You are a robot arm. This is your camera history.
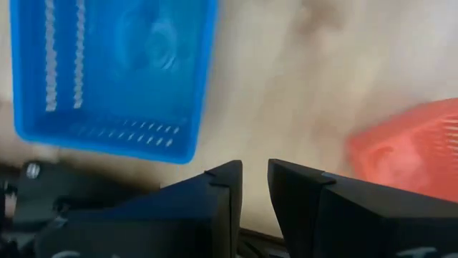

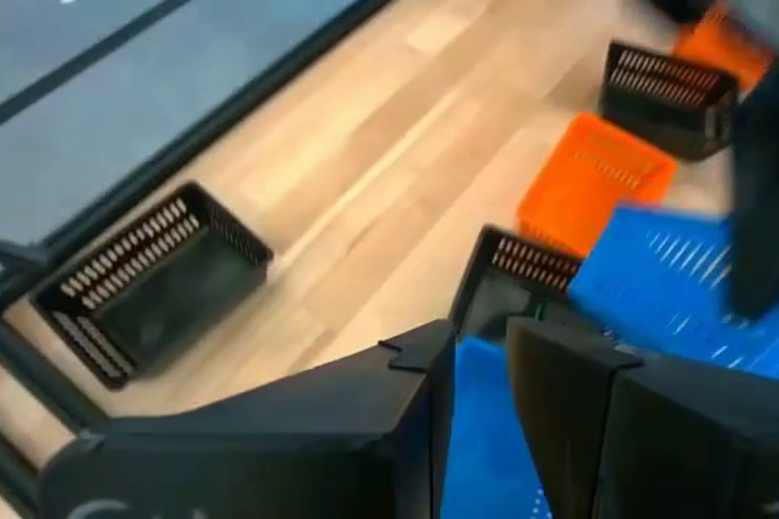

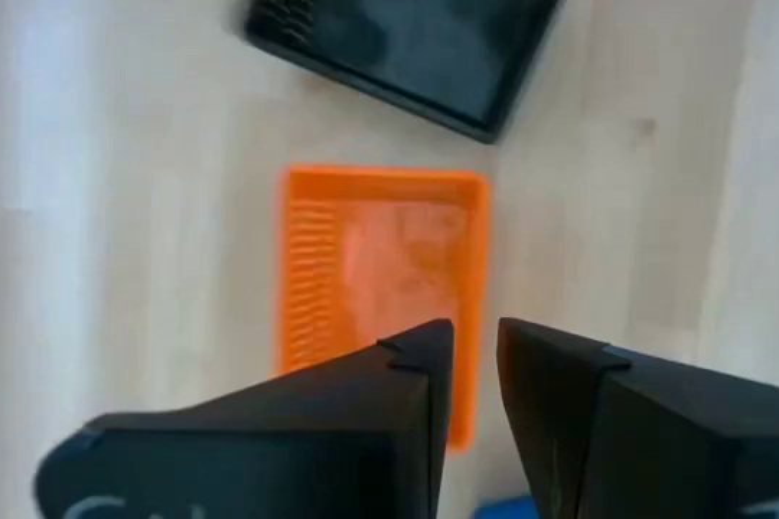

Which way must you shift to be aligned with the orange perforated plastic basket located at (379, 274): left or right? left
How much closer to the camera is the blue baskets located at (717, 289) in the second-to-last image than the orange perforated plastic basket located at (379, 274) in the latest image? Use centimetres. 12.8 cm
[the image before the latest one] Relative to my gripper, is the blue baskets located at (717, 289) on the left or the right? right
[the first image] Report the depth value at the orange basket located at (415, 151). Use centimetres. approx. 24.0 cm
